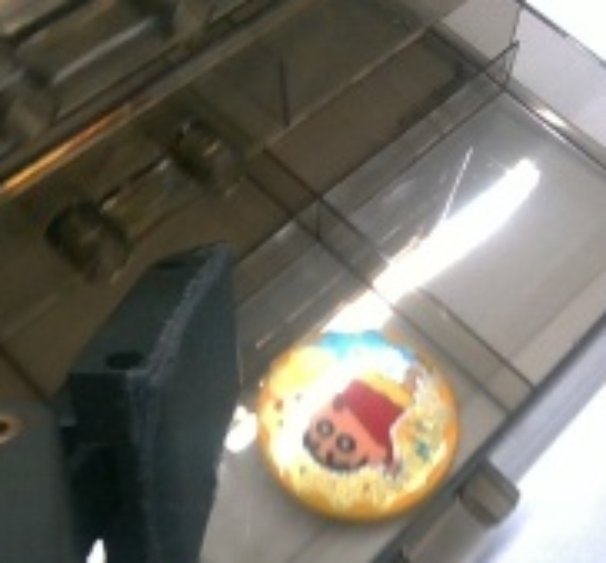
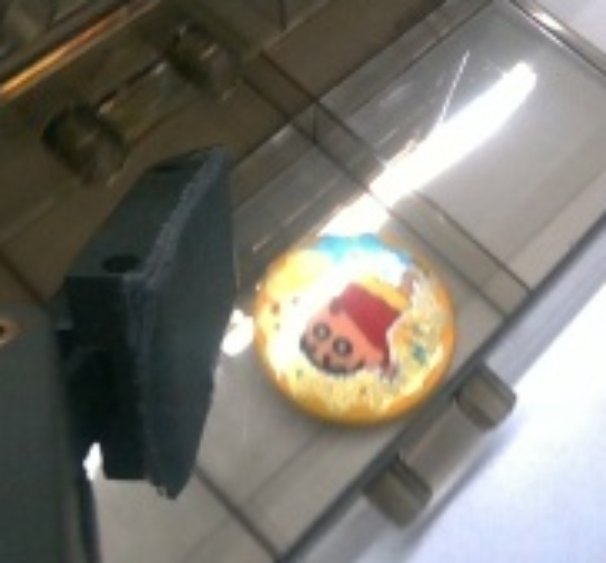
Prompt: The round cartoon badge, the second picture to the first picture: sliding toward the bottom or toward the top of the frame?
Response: Toward the bottom.

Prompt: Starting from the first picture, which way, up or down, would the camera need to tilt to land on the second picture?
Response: Down.

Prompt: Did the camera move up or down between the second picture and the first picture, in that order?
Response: Up.

